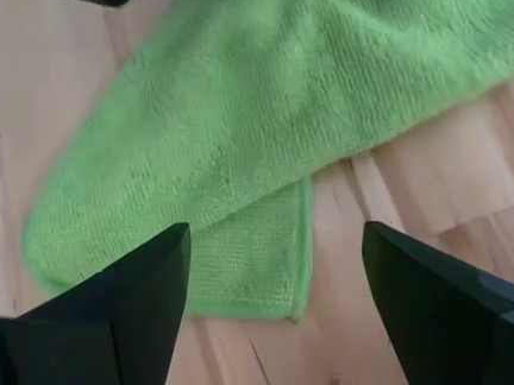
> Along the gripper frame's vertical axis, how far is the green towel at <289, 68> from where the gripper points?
0.04 metres up
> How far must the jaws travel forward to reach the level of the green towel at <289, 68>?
0.08 metres
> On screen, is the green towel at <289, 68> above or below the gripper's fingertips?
above
